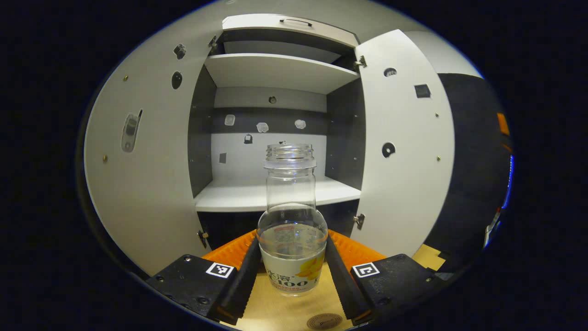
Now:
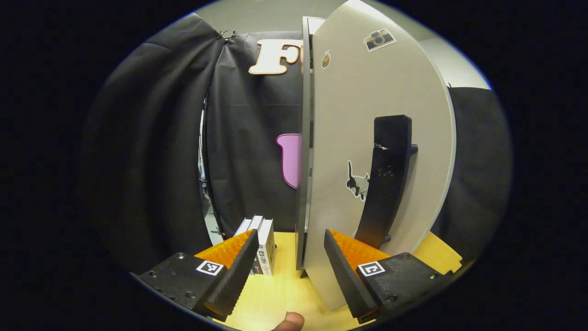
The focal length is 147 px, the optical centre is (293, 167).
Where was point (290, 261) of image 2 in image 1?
hidden
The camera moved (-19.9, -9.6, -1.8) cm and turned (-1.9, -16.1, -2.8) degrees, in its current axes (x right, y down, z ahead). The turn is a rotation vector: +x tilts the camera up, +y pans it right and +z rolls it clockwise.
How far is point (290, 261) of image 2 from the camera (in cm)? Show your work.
In image 1: hidden, so can't triangulate
Estimated depth: about 51.8 cm
